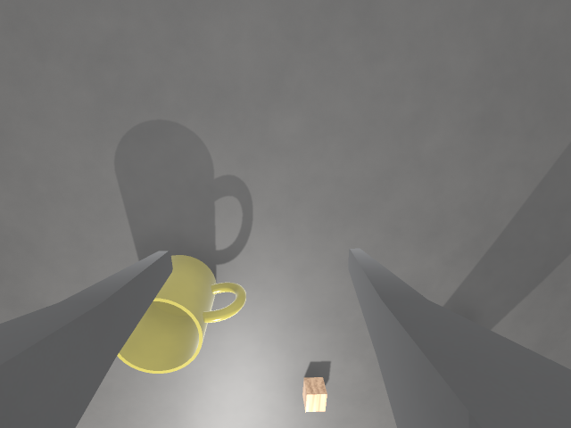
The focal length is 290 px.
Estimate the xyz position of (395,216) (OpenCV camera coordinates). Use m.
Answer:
(0.121, 0.002, 0.317)

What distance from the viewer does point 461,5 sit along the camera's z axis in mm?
263

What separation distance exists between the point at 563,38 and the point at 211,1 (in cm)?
33.3

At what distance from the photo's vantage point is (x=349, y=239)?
321 millimetres

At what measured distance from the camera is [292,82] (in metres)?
0.269

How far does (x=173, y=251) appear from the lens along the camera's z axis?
1.010ft

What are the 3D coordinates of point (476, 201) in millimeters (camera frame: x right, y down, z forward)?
(213, -13, 320)

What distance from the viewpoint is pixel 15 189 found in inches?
10.88

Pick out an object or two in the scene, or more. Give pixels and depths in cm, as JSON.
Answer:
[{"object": "mug", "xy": [171, 326], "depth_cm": 30.7}, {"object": "block", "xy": [314, 394], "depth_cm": 34.9}]

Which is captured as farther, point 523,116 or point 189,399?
point 189,399

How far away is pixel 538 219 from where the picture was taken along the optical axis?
0.333 m

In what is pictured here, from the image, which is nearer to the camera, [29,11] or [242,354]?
[29,11]

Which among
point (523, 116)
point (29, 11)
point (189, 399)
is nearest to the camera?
point (29, 11)

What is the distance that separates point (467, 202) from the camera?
0.320 m

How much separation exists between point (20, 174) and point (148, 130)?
5.05 inches

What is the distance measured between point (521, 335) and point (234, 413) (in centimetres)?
39.3

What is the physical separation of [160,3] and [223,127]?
0.110 meters

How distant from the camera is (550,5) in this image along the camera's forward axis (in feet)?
0.882
